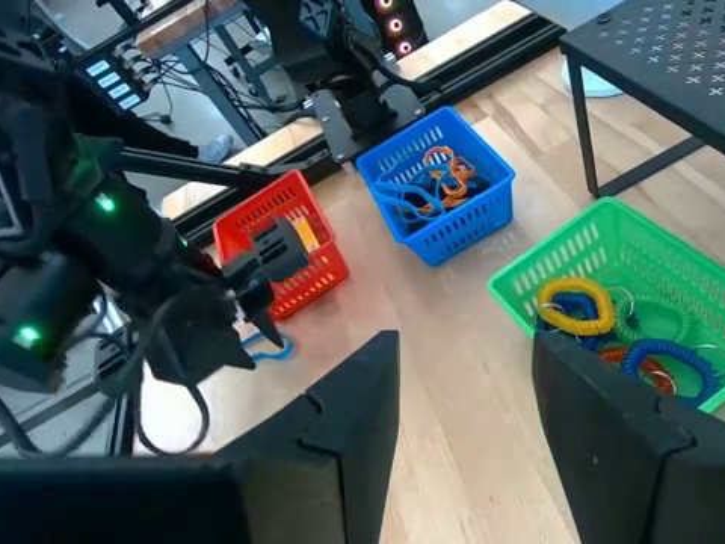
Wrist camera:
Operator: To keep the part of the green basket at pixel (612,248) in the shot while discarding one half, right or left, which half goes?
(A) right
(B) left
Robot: B
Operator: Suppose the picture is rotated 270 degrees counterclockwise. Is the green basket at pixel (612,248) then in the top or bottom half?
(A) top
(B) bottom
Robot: B
